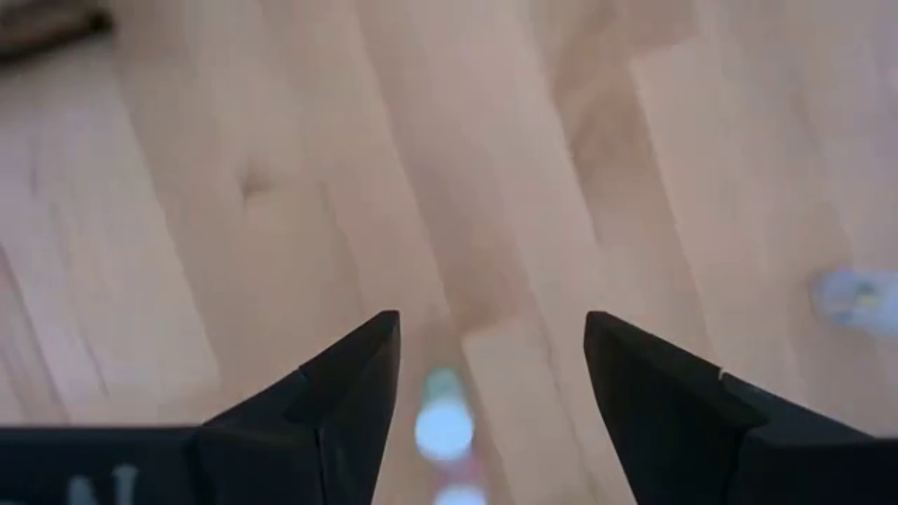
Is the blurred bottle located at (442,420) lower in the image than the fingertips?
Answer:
Yes.
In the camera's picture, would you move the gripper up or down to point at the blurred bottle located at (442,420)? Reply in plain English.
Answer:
Down, in its own frame.
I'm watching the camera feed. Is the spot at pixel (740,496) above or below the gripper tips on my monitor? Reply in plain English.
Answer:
The spot at pixel (740,496) appears below the gripper tips in the photo.
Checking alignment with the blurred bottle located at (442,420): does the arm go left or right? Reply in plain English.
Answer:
Left, that's it.
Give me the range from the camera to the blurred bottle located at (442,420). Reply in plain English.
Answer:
Roughly 0.208 m.
